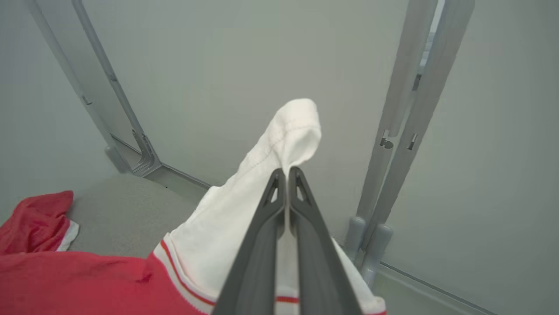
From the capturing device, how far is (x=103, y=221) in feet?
1.415

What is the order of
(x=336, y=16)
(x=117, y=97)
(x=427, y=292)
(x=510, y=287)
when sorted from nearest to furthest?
(x=336, y=16) < (x=510, y=287) < (x=427, y=292) < (x=117, y=97)

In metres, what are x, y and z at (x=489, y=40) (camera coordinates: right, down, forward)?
(0.289, -0.159, 0.280)

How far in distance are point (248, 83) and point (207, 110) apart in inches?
7.31

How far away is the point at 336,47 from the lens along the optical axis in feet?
1.239

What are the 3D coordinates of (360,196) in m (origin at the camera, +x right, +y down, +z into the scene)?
(0.199, 0.096, 0.524)

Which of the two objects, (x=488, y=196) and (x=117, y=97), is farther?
(x=117, y=97)

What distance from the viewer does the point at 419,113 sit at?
371 mm

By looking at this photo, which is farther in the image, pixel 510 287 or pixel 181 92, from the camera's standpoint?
pixel 181 92

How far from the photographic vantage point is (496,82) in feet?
0.982

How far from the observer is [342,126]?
0.449 metres

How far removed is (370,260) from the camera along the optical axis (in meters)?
0.612

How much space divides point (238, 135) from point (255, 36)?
0.266 metres

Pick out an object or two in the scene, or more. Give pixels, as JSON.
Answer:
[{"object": "white cuff", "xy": [288, 131]}]

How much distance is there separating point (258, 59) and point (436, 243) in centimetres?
57.3

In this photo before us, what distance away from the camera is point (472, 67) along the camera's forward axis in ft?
0.998

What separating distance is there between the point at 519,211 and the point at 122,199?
0.800 m

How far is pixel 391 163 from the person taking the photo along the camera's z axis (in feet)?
1.453
